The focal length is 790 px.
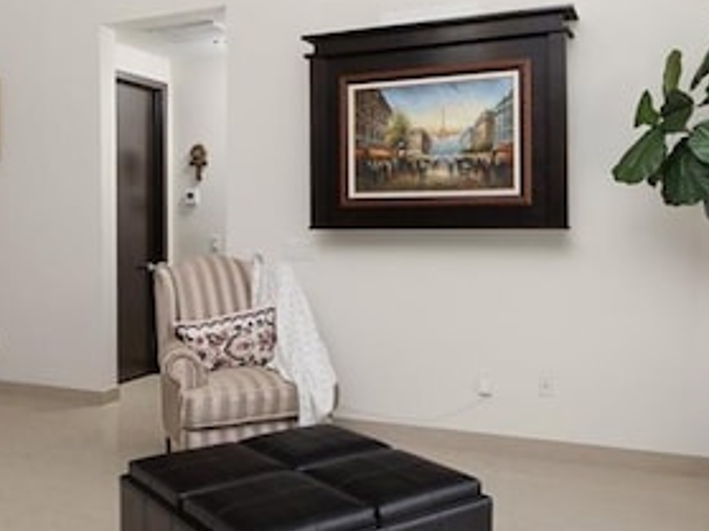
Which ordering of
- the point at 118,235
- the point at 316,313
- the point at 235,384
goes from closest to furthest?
the point at 235,384, the point at 316,313, the point at 118,235

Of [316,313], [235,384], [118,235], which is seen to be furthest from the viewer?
[118,235]

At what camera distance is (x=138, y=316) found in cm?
639

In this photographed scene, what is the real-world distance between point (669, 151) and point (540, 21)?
1010mm

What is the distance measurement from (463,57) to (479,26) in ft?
0.58

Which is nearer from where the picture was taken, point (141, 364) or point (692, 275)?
point (692, 275)

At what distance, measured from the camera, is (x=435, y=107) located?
4.40m

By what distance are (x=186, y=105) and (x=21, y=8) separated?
69.6 inches

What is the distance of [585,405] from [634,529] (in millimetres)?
952

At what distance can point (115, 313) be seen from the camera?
558 cm

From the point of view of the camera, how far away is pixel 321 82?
181 inches

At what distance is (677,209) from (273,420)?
2.27 m

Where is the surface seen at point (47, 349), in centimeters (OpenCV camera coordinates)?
(-224, 60, 562)

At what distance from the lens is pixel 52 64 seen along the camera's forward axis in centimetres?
549

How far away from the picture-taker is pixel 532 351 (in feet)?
14.3

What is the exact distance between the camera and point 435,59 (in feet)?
14.3

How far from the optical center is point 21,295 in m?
5.69

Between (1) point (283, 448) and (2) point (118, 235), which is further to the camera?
(2) point (118, 235)

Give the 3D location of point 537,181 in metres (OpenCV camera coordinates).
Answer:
(0.94, -0.44, 4.18)

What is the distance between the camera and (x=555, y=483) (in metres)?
3.94

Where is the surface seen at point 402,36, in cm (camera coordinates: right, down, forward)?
(26, -128, 439)

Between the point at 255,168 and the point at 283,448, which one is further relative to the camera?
the point at 255,168

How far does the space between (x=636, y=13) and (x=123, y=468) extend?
3.52m
